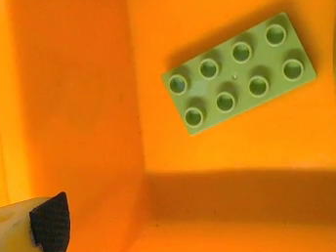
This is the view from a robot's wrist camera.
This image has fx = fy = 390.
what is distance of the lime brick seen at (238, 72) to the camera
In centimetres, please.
17.3
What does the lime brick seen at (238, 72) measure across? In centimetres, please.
3.2
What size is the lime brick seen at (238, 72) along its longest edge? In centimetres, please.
6.3
